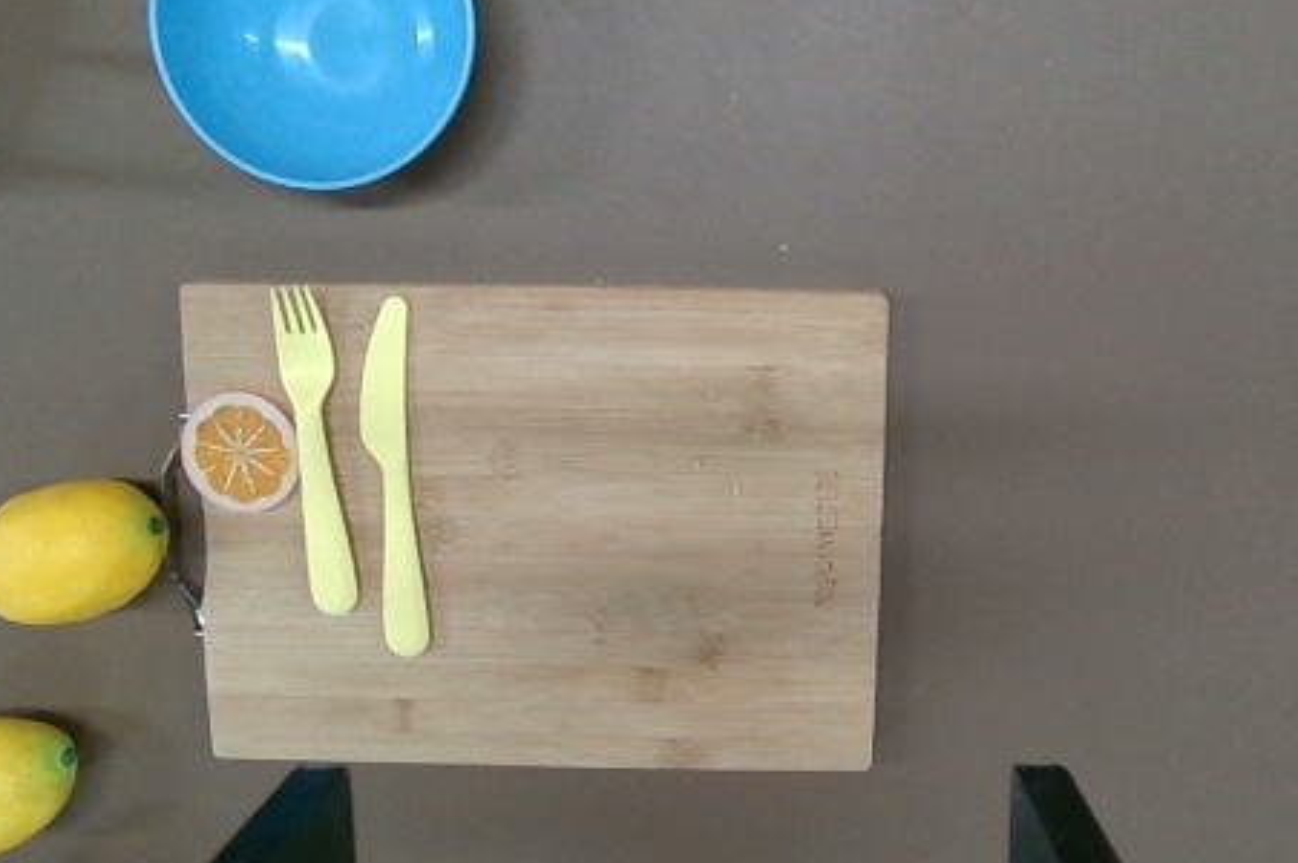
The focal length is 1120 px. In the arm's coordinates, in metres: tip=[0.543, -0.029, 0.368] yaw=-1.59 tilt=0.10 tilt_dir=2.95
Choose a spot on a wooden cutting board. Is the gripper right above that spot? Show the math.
Wooden cutting board: at (651, 464)
Where the gripper would land: (746, 352)
Error right in the picture ~ -0.046 m
Error up in the picture ~ -0.053 m
Picture right, in the arm's axes = (cos(yaw), sin(yaw)) = (cos(-1.59), sin(-1.59)) = (-0.019, -1.000)
Picture up, in the arm's axes = (-sin(yaw), cos(yaw)) = (1.000, -0.019)
Move = error right * picture right + error up * picture up = -0.046 * (-0.019, -1.000) + (-0.053) * (1.000, -0.019) = (-0.052, 0.047) m
Goal = tip + move = (0.543, -0.029) + (-0.052, 0.047) = (0.491, 0.018) m
Length of the move = sqrt((-0.052)**2 + 0.047**2) = 0.070 m
Lined up (within 0.02 m)? 0.070 >= 0.02, so no
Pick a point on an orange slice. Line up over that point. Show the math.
Orange slice: at (237, 435)
Where the gripper would land: (746, 352)
Error right in the picture ~ -0.243 m
Error up in the picture ~ -0.034 m
Picture right, in the arm's axes = (cos(yaw), sin(yaw)) = (cos(-1.59), sin(-1.59)) = (-0.019, -1.000)
Picture up, in the arm's axes = (-sin(yaw), cos(yaw)) = (1.000, -0.019)
Move = error right * picture right + error up * picture up = -0.243 * (-0.019, -1.000) + (-0.034) * (1.000, -0.019) = (-0.029, 0.244) m
Goal = tip + move = (0.543, -0.029) + (-0.029, 0.244) = (0.514, 0.215) m
Length of the move = sqrt((-0.029)**2 + 0.244**2) = 0.246 m
Lined up already (within 0.02 m)? 0.246 >= 0.02, so no
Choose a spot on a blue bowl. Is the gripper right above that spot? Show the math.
Blue bowl: at (315, 24)
Where the gripper would land: (746, 352)
Error right in the picture ~ -0.192 m
Error up in the picture ~ 0.154 m
Picture right, in the arm's axes = (cos(yaw), sin(yaw)) = (cos(-1.59), sin(-1.59)) = (-0.019, -1.000)
Picture up, in the arm's axes = (-sin(yaw), cos(yaw)) = (1.000, -0.019)
Move = error right * picture right + error up * picture up = -0.192 * (-0.019, -1.000) + 0.154 * (1.000, -0.019) = (0.158, 0.189) m
Goal = tip + move = (0.543, -0.029) + (0.158, 0.189) = (0.701, 0.160) m
Length of the move = sqrt(0.158**2 + 0.189**2) = 0.246 m
Lined up (within 0.02 m)? 0.246 >= 0.02, so no
